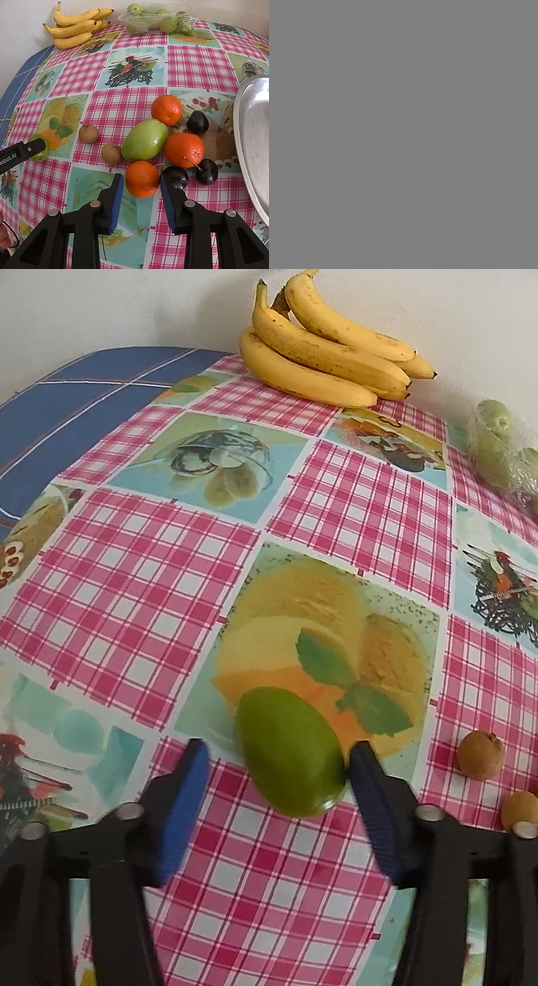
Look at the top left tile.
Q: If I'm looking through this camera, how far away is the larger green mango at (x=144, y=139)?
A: Around 13.6 cm.
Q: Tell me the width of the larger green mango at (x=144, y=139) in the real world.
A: I'd put it at 3.8 cm.
